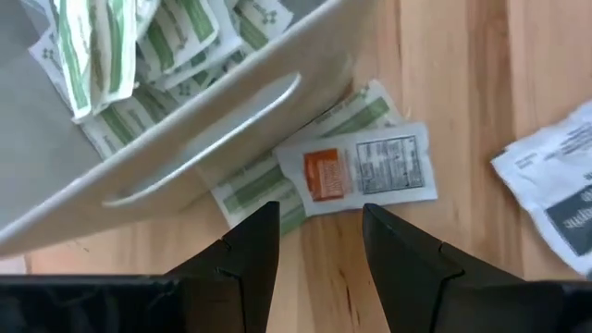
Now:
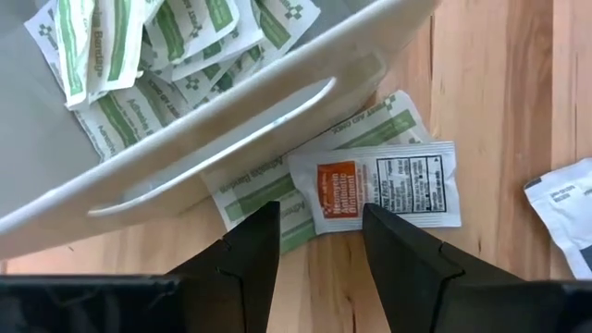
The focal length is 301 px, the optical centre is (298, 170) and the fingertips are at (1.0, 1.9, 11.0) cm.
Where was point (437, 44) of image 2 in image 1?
[404, 33]
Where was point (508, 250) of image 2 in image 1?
[483, 216]
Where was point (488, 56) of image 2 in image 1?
[451, 41]
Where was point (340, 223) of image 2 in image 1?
[328, 206]
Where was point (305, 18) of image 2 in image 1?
[280, 22]
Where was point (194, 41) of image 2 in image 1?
[182, 52]
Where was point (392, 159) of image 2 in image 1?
[371, 143]
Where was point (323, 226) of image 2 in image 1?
[313, 209]
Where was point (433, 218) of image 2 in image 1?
[411, 193]
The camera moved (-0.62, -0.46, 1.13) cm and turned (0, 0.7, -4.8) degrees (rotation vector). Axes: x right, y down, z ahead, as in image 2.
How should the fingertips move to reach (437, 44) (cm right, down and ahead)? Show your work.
Match in image 1: (404, 33)
Lens distortion: small
Corrected for the turn = (404, 33) rotated by (0, -0.7, 4.8) degrees = (411, 43)
Shift in x = 411 - 437 = -26 px
Pixels from centre = 411 - 298 = 113 px
Depth = (focal length × move right - pixels from centre × move ahead) / shift = (301 × (-0.62) - 113 × 1.13) / (-26) = (-186.62 - 127.69) / (-26) = -314.31 / (-26) = 12.1 cm
Right of the camera = (x - centre x) × depth / focal length = (437 - 298) × 12.1 / 301 = 5.6 cm
Down from the camera = (y - centre y) × depth / focal length = (44 - 170) × 12.1 / 301 = -5.1 cm
Offset = (right, down, depth) - fingertips = (5.6, -5.1, 12.1) - (1.0, 1.9, 11.0) = (4.6, -7.0, 1.1) cm
Would closing now pinch that exact spot? no
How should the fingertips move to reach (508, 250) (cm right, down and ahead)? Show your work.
Match in image 1: (483, 216)
Lens distortion: small
Corrected for the turn = (483, 216) rotated by (0, -0.7, 4.8) degrees = (474, 231)
Shift in x = 474 - 508 = -34 px
Pixels from centre = 474 - 298 = 176 px
Depth = (focal length × move right - pixels from centre × move ahead) / shift = (301 × (-0.62) - 176 × 1.13) / (-34) = (-186.62 - 198.88) / (-34) = -385.5 / (-34) = 11.3 cm
Right of the camera ≈ 8.0 cm
Down from the camera ≈ 3.1 cm
Offset = (right, down, depth) - fingertips = (8.0, 3.1, 11.3) - (1.0, 1.9, 11.0) = (7.0, 1.2, 0.3) cm
Would closing now pinch that exact spot? no
